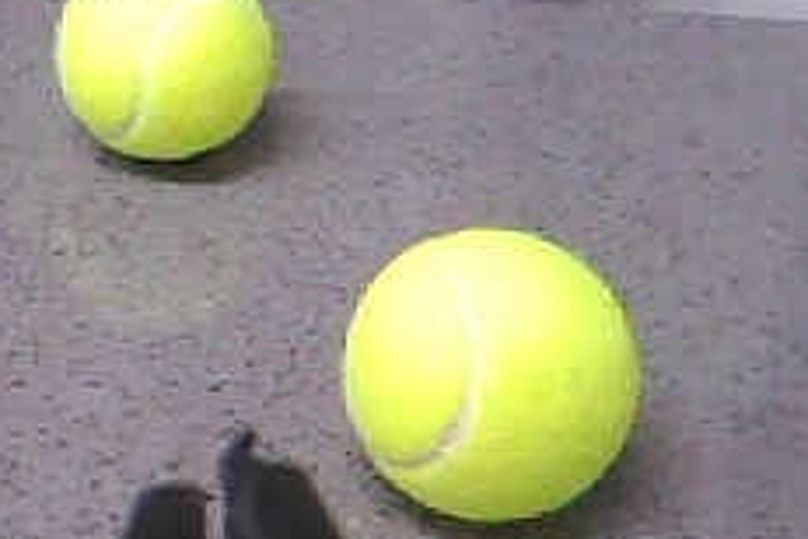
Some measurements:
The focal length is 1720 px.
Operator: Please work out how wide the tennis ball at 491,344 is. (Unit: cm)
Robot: 7
